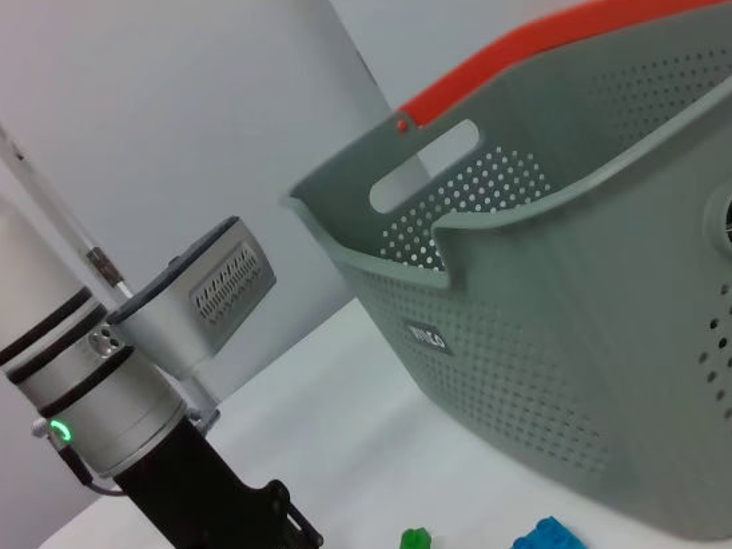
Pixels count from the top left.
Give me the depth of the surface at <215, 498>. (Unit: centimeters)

43.0 cm

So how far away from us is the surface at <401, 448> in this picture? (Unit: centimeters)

58.7 cm

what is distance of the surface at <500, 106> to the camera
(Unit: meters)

0.662 m

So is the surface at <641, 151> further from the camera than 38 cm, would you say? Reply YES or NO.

NO

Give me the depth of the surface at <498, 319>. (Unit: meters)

0.370 m

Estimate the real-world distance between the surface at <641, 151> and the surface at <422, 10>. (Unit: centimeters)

50.8 cm

